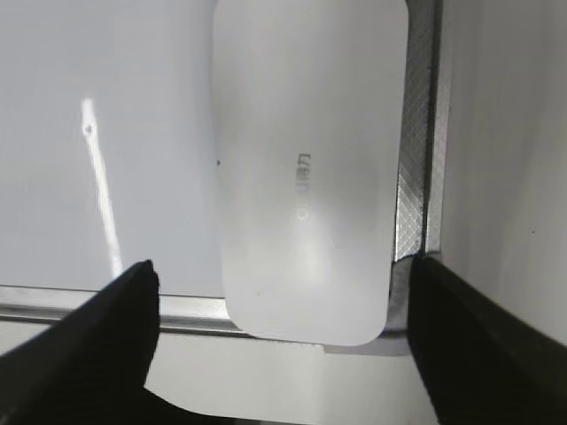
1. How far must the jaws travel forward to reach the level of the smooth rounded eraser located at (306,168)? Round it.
4 centimetres
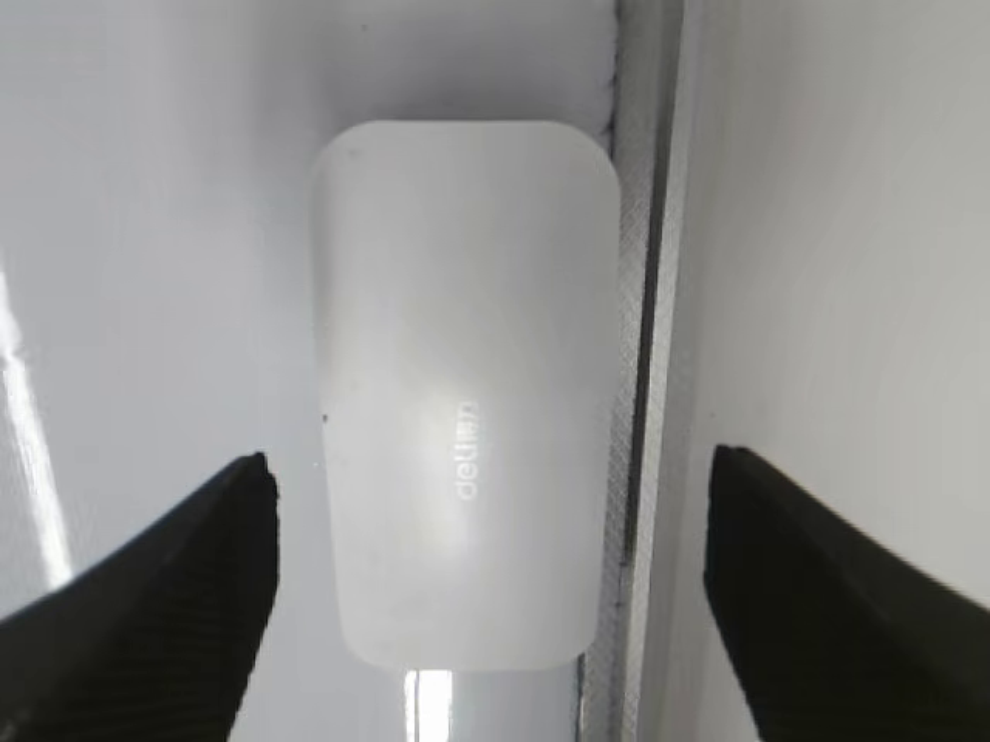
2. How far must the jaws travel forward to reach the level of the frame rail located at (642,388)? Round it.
7 centimetres
